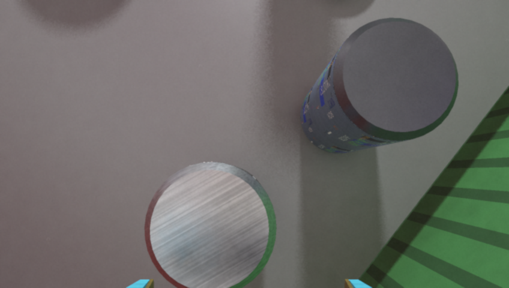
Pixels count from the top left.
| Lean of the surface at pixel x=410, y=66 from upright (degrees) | 90 |
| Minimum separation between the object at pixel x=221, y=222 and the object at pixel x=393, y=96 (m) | 0.06 |
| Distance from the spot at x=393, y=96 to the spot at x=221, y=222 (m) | 0.11 |
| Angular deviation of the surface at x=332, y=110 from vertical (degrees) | 0 |
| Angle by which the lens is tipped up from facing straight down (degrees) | 5 |
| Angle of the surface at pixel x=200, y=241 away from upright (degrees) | 90 |
